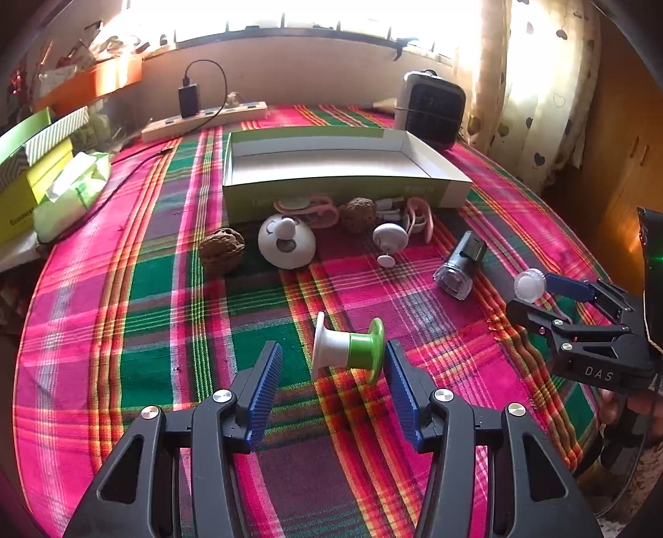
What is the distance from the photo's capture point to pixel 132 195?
0.709 ft

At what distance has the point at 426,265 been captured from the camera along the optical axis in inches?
7.27

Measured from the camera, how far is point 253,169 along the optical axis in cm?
25.1

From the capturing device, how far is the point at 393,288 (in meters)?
0.166

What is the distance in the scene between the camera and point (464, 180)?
0.761ft

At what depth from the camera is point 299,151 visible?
290mm

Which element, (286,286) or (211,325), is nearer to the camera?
(211,325)

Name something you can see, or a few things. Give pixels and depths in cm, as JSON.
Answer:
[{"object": "shallow green-and-white cardboard box", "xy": [331, 194], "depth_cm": 19.3}]

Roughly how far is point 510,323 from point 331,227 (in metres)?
0.159

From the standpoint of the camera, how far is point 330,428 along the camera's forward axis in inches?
4.21

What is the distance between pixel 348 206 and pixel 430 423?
0.151 meters

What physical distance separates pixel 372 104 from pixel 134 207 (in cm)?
57.2

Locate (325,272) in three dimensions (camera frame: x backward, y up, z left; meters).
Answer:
(-0.169, 0.006, 0.004)

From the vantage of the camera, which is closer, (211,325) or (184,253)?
(211,325)

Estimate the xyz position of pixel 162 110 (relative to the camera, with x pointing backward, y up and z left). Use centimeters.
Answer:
(-42.8, 43.3, 42.7)

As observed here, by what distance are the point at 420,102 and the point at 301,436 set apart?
0.443m

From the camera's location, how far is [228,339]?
0.131 m

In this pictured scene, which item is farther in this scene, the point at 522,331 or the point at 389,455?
the point at 522,331
